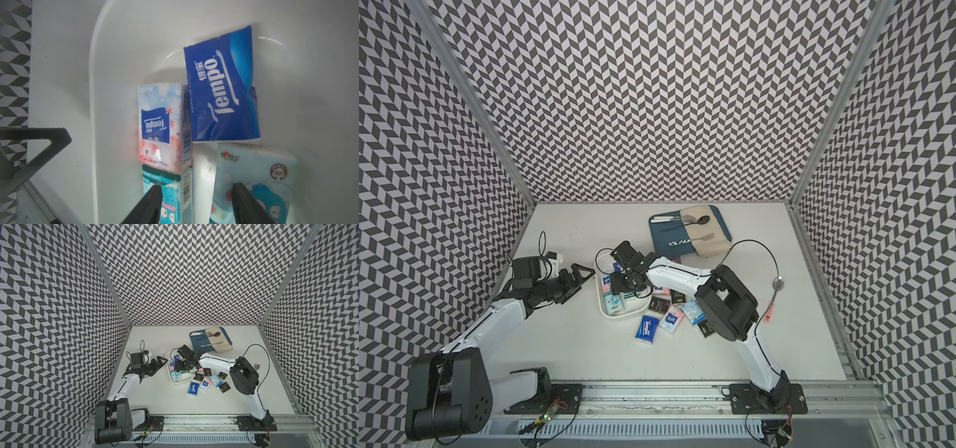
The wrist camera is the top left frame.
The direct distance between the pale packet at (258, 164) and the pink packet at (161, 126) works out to 7.7 cm.
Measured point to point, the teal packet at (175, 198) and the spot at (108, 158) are 6.7 cm apart.
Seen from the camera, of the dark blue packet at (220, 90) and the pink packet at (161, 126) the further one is the pink packet.
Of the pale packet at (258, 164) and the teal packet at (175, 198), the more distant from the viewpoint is the teal packet.
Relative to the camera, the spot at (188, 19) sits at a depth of 9.8 cm.
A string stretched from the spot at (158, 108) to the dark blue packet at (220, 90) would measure 5.3 cm.
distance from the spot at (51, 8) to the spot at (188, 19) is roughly 26.2 cm
